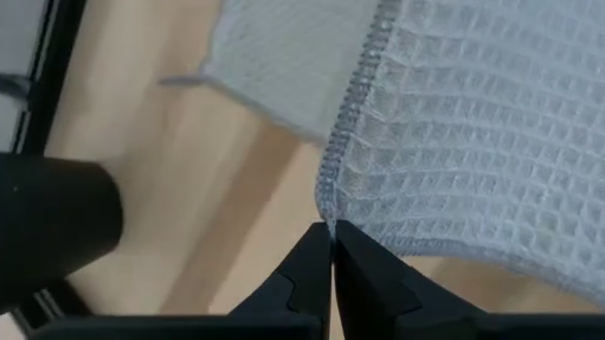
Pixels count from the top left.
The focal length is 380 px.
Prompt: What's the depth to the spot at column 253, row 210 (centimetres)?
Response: Approximately 24.0 centimetres.

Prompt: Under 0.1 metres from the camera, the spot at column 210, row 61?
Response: no

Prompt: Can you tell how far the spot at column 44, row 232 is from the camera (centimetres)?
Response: Maybe 24.1 centimetres.

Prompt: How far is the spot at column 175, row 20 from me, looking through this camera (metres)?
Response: It's 0.258 metres away.

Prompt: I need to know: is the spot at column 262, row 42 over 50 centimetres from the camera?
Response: no

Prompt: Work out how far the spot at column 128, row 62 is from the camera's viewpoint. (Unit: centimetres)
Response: About 28.4 centimetres.

